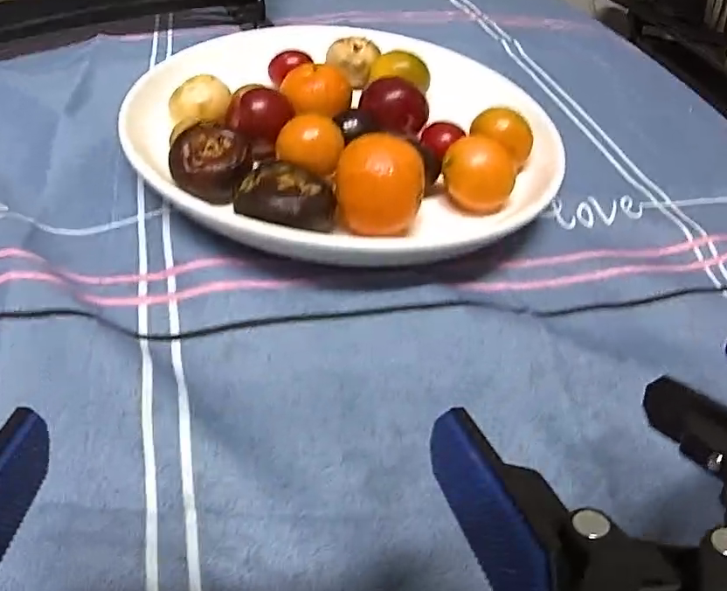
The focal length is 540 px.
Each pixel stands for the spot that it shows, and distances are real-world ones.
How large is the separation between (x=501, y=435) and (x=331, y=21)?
39.8 centimetres

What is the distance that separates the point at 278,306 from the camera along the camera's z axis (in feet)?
0.726

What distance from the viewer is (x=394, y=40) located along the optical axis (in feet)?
1.214

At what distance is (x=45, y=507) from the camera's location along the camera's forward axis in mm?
148

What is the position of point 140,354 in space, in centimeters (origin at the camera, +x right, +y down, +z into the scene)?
(-8.4, 2.3, 19.2)

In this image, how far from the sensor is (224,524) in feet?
0.522

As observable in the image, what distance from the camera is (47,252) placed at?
220mm

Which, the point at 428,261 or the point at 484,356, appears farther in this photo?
the point at 428,261

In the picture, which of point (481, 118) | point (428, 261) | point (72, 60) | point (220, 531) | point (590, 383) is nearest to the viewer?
point (220, 531)

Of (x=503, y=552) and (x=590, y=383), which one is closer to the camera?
(x=503, y=552)

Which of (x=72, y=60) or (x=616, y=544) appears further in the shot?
(x=72, y=60)

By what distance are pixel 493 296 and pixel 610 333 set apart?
61 mm

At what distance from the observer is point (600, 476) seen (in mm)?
188

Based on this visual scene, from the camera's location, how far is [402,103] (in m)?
0.291

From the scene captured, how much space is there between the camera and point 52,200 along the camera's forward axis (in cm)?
25.4

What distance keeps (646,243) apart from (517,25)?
0.307 m

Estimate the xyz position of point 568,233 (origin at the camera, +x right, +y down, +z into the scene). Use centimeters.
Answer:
(11.5, -3.2, 28.3)

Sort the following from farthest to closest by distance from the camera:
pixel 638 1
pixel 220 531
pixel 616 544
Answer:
pixel 638 1
pixel 220 531
pixel 616 544

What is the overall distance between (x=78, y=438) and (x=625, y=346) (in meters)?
0.234

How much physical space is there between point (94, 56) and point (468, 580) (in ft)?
1.460

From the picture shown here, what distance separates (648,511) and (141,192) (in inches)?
11.00

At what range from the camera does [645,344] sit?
233 millimetres

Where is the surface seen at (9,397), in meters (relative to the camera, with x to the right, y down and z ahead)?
(-0.132, 0.041, 0.169)
